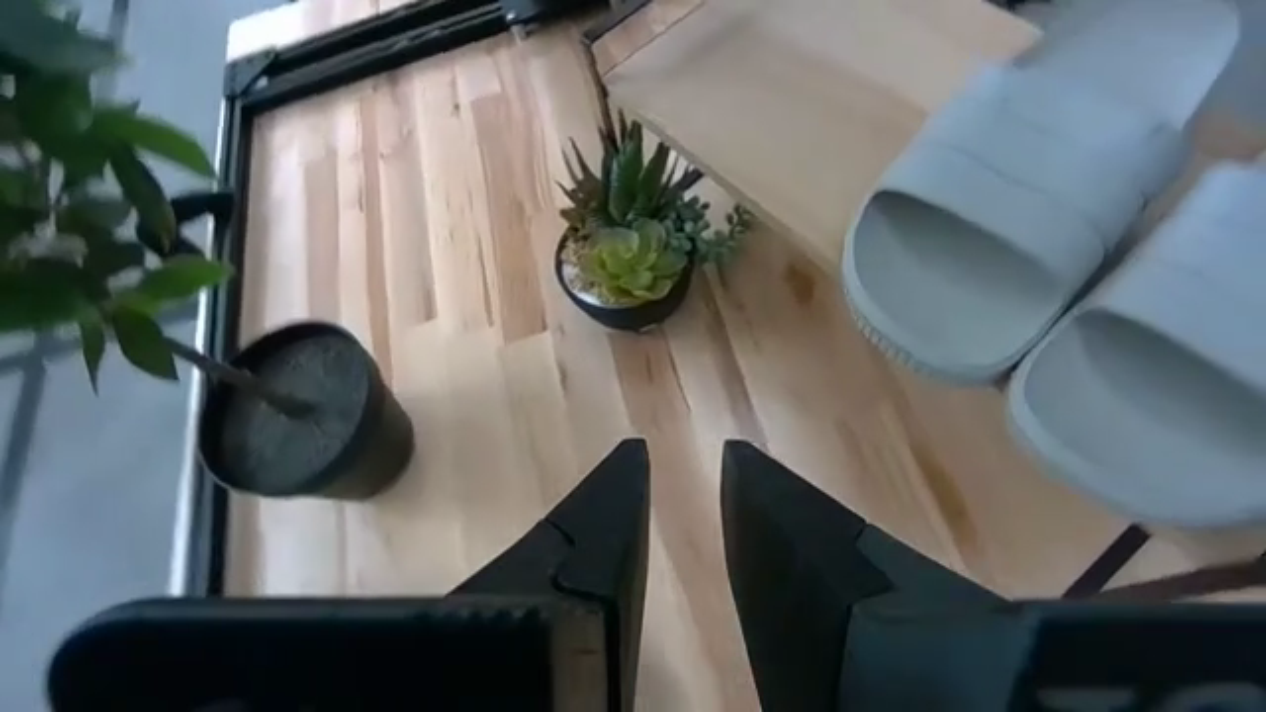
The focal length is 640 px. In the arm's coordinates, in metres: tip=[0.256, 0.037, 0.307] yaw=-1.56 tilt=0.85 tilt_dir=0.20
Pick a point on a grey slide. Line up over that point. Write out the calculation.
Grey slide: pixel (1025, 177)
Going straight down, the gripper lands at: (767, 631)
Gap right in the image ≈ 0.125 m
Gap up in the image ≈ 0.151 m
Image right, in the arm's axes = (cos(yaw), sin(yaw)) = (cos(-1.56), sin(-1.56)) = (0.011, -1.000)
Image up, in the arm's axes = (-sin(yaw), cos(yaw)) = (1.000, 0.011)
Move = gap right × image right + gap up × image up = 0.125 × (0.011, -1.000) + 0.151 × (1.000, 0.011) = (0.152, -0.123) m
Goal = tip + move = (0.256, 0.037) + (0.152, -0.123) = (0.408, -0.086) m
Distance to move = √(0.152² + (-0.123)²) = 0.196 m
Lined up before moving (within 0.02 m)? 0.196 ≥ 0.02, so no
